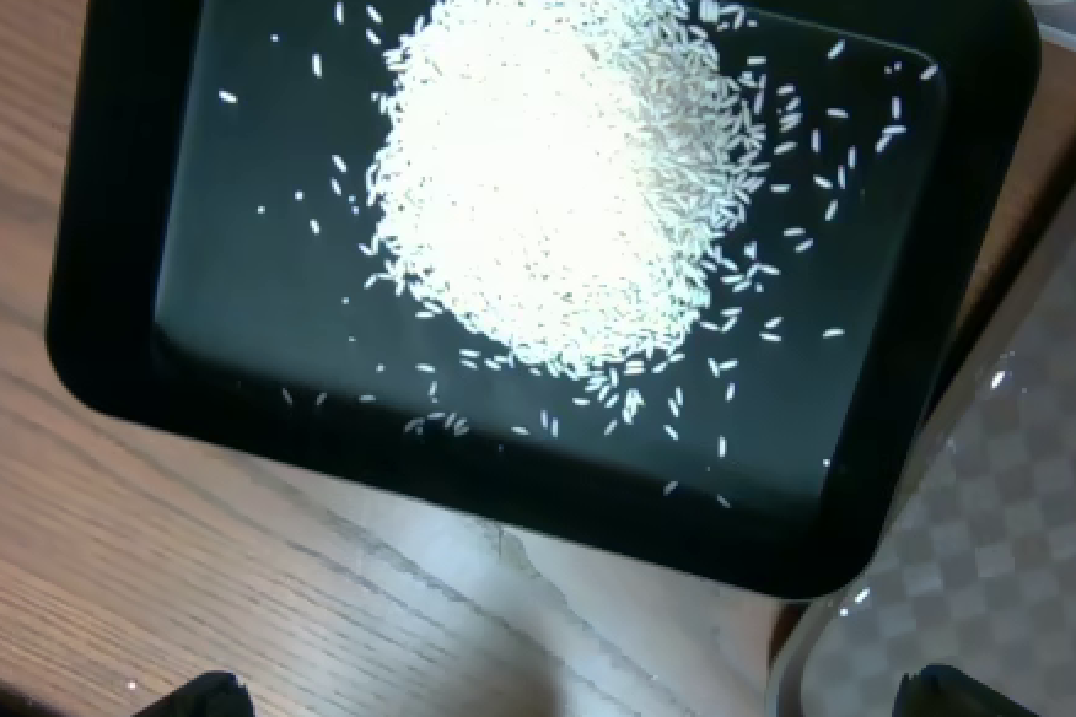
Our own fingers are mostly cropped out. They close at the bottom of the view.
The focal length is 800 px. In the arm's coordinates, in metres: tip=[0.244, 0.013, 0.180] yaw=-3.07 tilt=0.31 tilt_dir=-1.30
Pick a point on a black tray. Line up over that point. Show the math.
Black tray: at (214, 320)
Where the gripper would land: (599, 448)
Gap right in the picture: about -0.140 m
Gap up in the picture: about 0.043 m
Picture right, in the arm's axes = (cos(yaw), sin(yaw)) = (cos(-3.07), sin(-3.07)) = (-0.997, -0.072)
Picture up, in the arm's axes = (-sin(yaw), cos(yaw)) = (0.072, -0.997)
Move = gap right * picture right + gap up * picture up = -0.140 * (-0.997, -0.072) + 0.043 * (0.072, -0.997) = (0.143, -0.033) m
New position = tip + move = (0.244, 0.013) + (0.143, -0.033) = (0.387, -0.020) m
Length of the move = sqrt(0.143^2 + (-0.033)^2) = 0.147 m
Lined up to begin with (within 0.02 m)? 0.147 >= 0.02, so no
